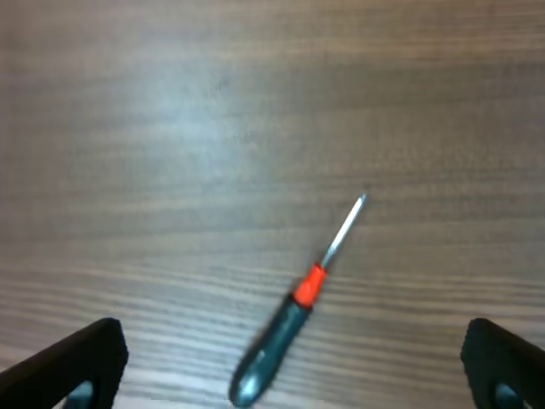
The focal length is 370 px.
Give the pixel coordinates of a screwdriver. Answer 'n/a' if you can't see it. (287,322)
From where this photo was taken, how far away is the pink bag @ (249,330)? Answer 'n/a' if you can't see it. n/a
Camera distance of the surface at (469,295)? About 20.2 centimetres from the camera.
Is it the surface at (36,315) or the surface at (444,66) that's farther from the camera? The farther one is the surface at (36,315).
